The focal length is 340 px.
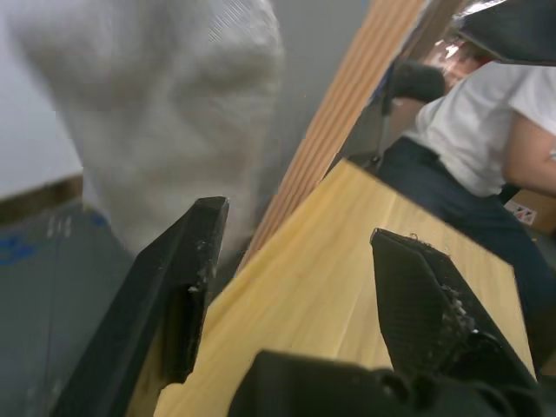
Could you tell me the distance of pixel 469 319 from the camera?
0.062 meters

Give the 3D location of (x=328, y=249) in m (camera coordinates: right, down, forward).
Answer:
(0.056, 0.045, 0.371)

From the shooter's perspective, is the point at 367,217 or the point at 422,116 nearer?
the point at 367,217

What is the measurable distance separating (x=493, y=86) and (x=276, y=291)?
91.0 cm

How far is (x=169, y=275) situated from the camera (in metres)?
0.063

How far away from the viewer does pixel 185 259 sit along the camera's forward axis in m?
0.067

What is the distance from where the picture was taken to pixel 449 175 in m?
0.990

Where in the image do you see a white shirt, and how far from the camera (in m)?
(487,121), 0.906 m

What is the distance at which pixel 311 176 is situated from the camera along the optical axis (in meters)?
0.422

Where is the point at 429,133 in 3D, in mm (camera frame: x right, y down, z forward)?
(452, -222, 1005)

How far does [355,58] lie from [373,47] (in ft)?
0.062

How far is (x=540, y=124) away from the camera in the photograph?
2.607 feet

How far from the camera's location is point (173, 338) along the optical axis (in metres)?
0.063

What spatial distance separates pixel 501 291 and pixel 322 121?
0.277 m

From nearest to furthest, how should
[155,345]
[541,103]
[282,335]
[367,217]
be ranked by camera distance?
[155,345] < [282,335] < [367,217] < [541,103]

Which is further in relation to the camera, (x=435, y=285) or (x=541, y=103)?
(x=541, y=103)

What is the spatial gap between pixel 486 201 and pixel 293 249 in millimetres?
885

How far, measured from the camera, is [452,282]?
0.070 meters
